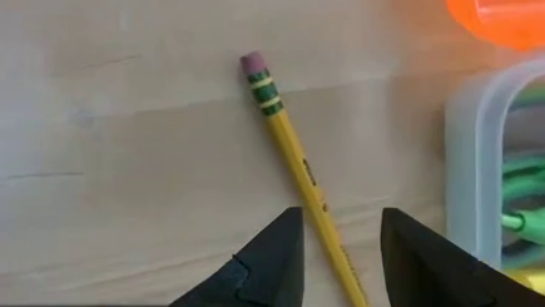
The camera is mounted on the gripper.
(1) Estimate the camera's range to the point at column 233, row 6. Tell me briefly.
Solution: 133 mm from the camera.
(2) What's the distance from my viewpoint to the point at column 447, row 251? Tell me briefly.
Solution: Somewhere near 75 mm.
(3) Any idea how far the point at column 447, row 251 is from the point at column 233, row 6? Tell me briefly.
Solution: Straight line: 99 mm.
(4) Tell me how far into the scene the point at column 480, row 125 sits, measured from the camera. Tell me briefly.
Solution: Looks like 118 mm.
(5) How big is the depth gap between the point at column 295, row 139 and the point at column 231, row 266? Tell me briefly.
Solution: 68 mm more distance.
